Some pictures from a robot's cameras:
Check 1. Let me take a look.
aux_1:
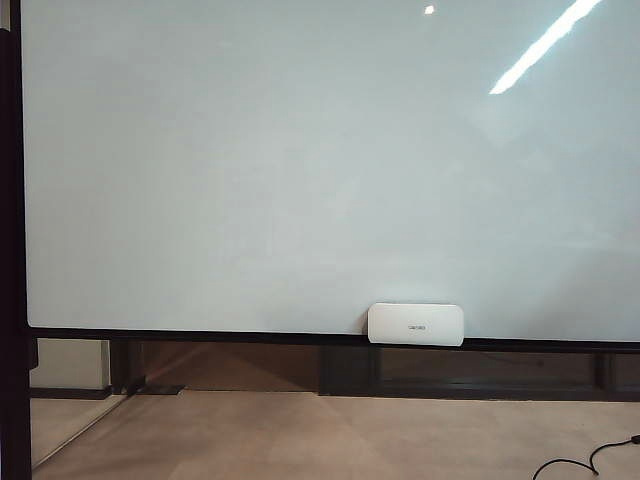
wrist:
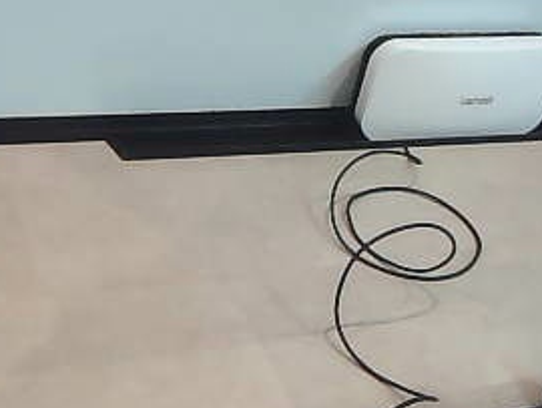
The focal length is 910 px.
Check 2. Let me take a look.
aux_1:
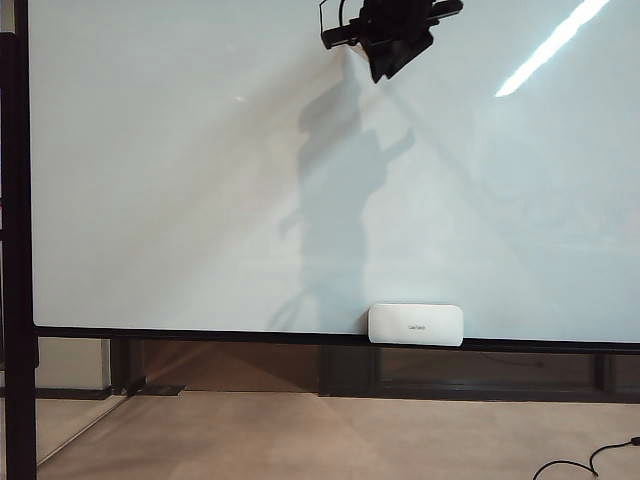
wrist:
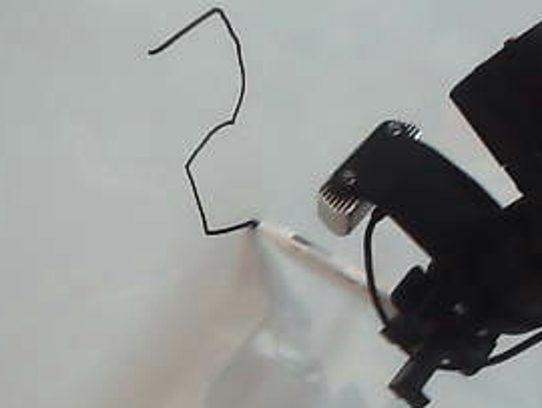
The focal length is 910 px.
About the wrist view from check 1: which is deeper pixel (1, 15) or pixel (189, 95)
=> pixel (189, 95)
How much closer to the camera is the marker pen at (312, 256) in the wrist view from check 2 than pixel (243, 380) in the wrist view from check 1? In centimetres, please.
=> 71 centimetres
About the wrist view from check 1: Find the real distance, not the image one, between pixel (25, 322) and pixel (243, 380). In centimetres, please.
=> approximately 34 centimetres
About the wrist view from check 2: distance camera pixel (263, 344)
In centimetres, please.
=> approximately 61 centimetres
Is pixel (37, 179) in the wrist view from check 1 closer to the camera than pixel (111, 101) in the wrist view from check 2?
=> no
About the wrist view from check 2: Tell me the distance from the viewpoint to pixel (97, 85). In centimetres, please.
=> approximately 55 centimetres
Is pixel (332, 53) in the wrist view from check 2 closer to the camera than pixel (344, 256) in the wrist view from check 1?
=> yes
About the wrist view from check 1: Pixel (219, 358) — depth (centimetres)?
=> approximately 135 centimetres
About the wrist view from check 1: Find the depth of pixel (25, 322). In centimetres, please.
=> approximately 133 centimetres
